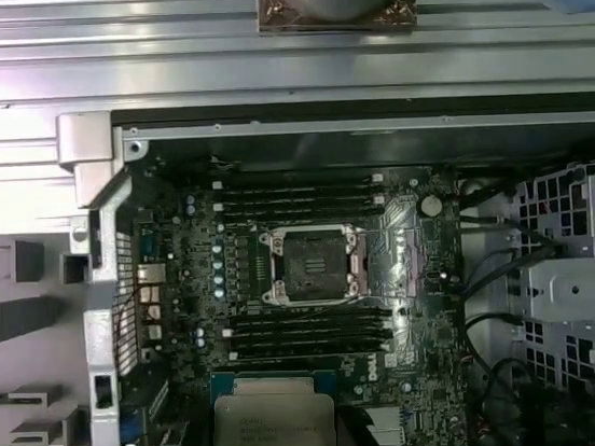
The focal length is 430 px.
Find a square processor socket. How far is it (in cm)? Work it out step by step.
Position in the image: (318, 264)
Opposite edges: (271, 267), (366, 263)
Apparent span = sqrt((366 - 271)**2 + (267 - 263)**2) = 95 px
Physical span ~ 8.9 cm
Depth = focal length * physical span / apparent span = 430 * 8.9 / 95 = 40.3 cm
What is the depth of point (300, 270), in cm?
40.8
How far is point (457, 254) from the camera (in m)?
0.413
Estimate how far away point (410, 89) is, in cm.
43.4
